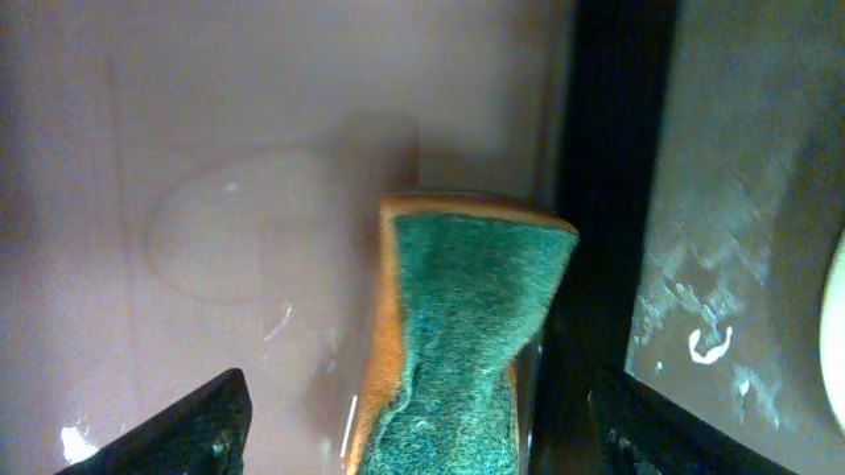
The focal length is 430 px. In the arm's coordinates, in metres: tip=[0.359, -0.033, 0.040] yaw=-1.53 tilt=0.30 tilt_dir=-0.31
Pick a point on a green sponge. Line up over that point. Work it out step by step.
Green sponge: pixel (482, 264)
Spot straight below the gripper: (413, 350)
Offset right in the picture ~ 0.017 m
Offset up in the picture ~ 0.023 m
Picture right, in the arm's axes = (cos(yaw), sin(yaw)) = (cos(-1.53), sin(-1.53)) = (0.041, -0.999)
Picture up, in the arm's axes = (-sin(yaw), cos(yaw)) = (0.999, 0.041)
Move = offset right * picture right + offset up * picture up = 0.017 * (0.041, -0.999) + 0.023 * (0.999, 0.041) = (0.024, -0.016) m
Goal = tip + move = (0.359, -0.033) + (0.024, -0.016) = (0.383, -0.049) m
Distance to move = sqrt(0.024**2 + (-0.016)**2) = 0.029 m
Lined up to begin with (within 0.02 m)? 0.029 >= 0.02, so no
